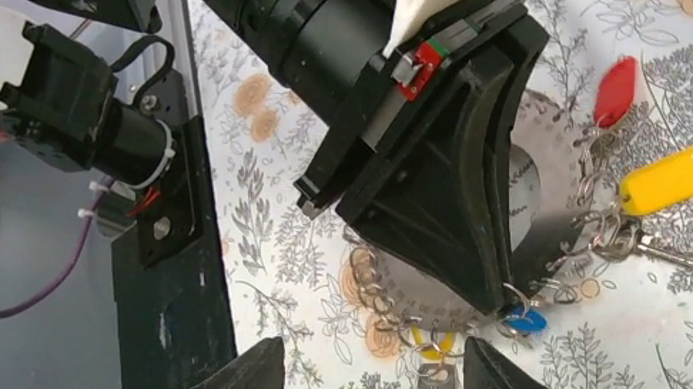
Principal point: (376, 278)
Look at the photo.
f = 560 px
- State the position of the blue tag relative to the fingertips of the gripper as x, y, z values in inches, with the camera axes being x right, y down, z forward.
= [2.9, 0.1, 4.9]
